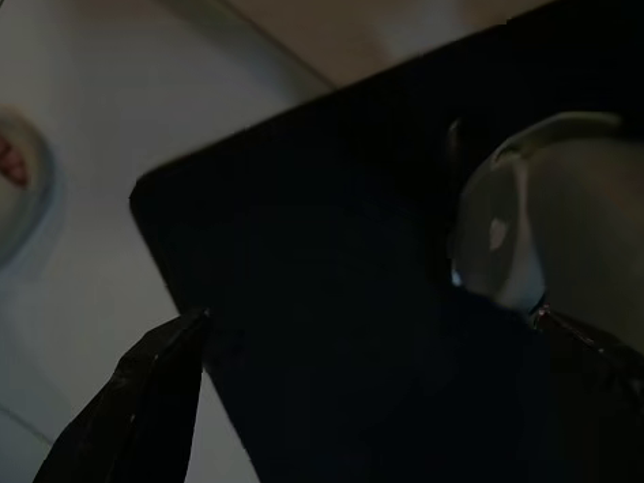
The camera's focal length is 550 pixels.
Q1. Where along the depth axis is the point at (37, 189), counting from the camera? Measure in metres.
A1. The depth is 0.606 m.

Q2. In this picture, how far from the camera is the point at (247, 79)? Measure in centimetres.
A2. It's roughly 59.6 cm from the lens.

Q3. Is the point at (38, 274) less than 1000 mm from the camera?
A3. Yes

